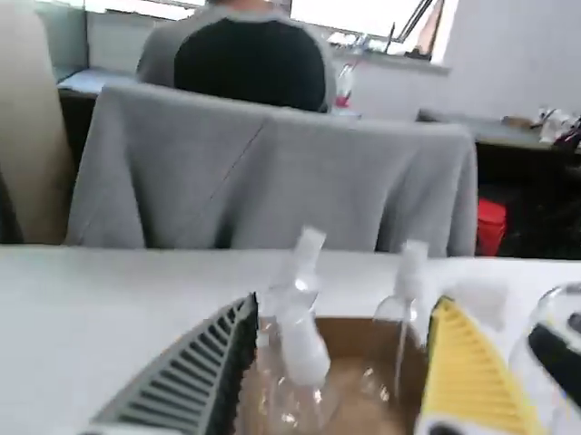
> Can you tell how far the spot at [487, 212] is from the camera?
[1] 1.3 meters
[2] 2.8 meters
[1]
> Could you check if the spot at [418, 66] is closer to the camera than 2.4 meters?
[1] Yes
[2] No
[1]
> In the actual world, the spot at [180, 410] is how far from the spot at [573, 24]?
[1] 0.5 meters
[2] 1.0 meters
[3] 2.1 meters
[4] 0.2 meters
[3]
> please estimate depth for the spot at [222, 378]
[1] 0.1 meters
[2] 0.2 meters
[1]
